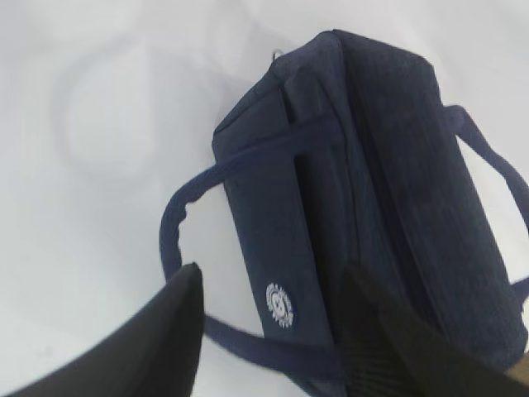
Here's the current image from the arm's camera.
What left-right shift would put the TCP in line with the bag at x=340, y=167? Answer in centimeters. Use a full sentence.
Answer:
The lateral shift required before the jaws line up with the bag at x=340, y=167 is 3.7 cm right.
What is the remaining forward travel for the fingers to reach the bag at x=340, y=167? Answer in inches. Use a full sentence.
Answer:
Only counting the approach direction, the bag at x=340, y=167 is forward of the fingertip plane by 4.1 in.
